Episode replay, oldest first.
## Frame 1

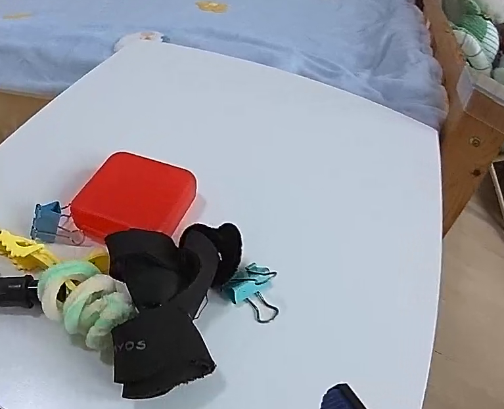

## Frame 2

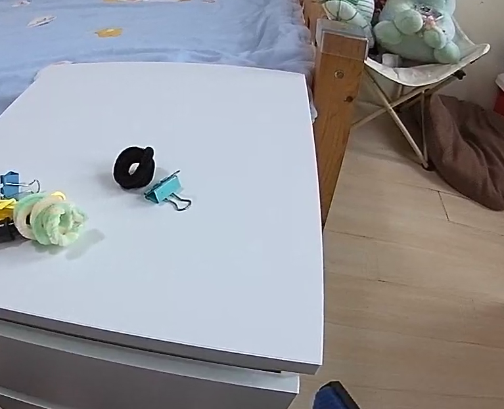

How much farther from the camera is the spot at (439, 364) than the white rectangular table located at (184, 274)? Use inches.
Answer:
Approximately 19.6 inches.
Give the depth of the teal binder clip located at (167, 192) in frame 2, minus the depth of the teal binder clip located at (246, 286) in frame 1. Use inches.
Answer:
3.4 inches.
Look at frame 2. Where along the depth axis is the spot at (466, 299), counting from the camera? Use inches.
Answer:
Approximately 34.9 inches.
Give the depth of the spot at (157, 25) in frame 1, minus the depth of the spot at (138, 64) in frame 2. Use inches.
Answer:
4.1 inches.
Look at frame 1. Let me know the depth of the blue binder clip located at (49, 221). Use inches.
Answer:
Approximately 8.4 inches.
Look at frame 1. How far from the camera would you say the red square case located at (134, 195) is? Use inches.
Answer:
Approximately 9.1 inches.
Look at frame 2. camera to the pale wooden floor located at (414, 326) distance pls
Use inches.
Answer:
Approximately 31.9 inches.
